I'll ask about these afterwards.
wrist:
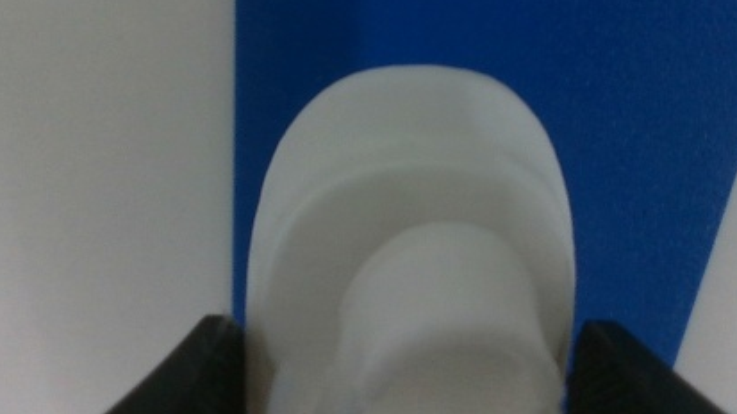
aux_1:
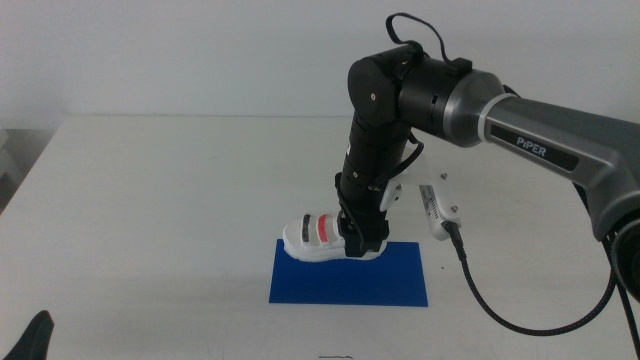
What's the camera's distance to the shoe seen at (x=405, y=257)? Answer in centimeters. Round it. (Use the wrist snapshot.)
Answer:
Approx. 11 centimeters
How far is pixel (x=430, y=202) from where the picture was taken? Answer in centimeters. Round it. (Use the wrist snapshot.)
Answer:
Approx. 12 centimeters
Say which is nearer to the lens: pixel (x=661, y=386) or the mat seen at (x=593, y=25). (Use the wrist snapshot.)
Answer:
Pixel (x=661, y=386)
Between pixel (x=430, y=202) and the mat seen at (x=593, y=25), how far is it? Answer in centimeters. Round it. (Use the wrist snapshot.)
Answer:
Approx. 5 centimeters
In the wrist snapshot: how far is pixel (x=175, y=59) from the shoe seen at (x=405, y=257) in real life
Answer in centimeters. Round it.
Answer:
Approx. 7 centimeters
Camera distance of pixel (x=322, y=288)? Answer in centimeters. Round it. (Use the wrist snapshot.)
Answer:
Approx. 11 centimeters
